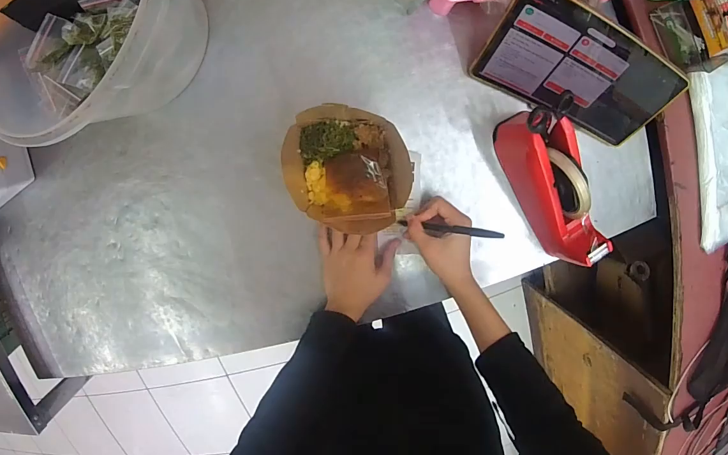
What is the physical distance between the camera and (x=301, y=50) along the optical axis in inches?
17.54

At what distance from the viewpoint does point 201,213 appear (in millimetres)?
481

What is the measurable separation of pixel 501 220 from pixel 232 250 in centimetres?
35.9

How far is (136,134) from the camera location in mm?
453

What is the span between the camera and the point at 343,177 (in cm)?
43.4

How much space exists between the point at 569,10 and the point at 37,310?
2.877 ft

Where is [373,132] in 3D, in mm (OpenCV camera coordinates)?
(11, -105, 429)

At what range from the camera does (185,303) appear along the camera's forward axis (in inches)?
19.78

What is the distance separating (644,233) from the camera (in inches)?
34.82

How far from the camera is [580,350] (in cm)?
95.4

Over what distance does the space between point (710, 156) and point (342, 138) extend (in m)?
0.59

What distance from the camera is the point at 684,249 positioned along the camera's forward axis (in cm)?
50.3

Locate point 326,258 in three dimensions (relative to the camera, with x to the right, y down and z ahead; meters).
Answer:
(-0.046, 0.039, 0.487)

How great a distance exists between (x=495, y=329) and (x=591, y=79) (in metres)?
0.32

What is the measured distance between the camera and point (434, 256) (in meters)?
0.45

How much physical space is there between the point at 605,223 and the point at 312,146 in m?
0.44

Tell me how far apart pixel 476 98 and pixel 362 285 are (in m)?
0.28

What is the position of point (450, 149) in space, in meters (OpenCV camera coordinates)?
(0.109, -0.097, 0.481)
